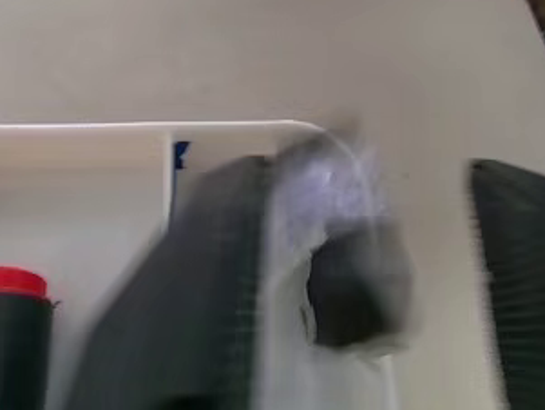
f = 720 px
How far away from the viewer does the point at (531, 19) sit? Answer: ~20.0 centimetres.
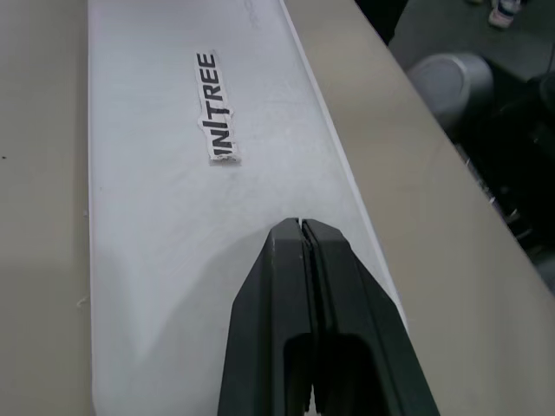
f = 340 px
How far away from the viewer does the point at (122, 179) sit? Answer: ~10.9 centimetres.
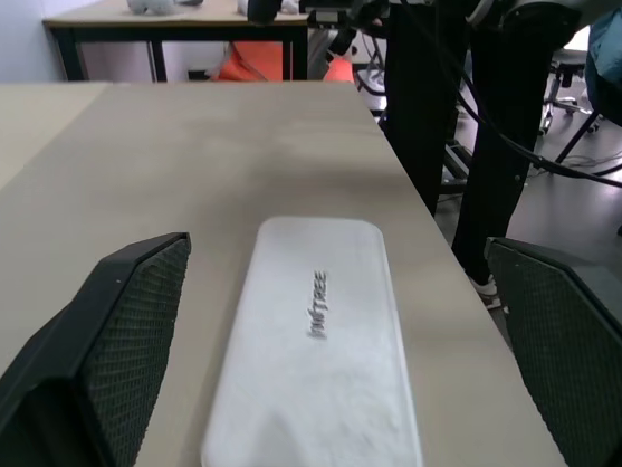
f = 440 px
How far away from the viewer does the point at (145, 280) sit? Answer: ~7.8 centimetres.
